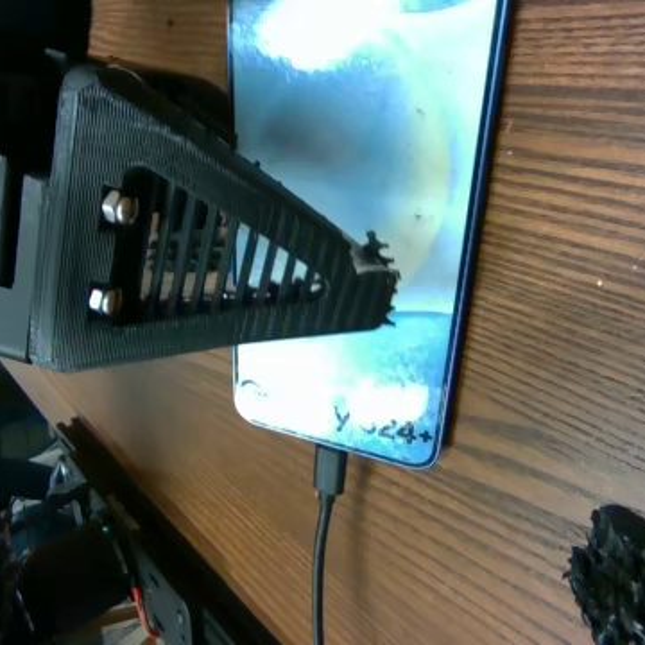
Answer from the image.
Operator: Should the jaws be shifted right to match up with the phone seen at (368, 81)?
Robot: Yes
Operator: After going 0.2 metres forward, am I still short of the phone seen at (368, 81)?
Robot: No
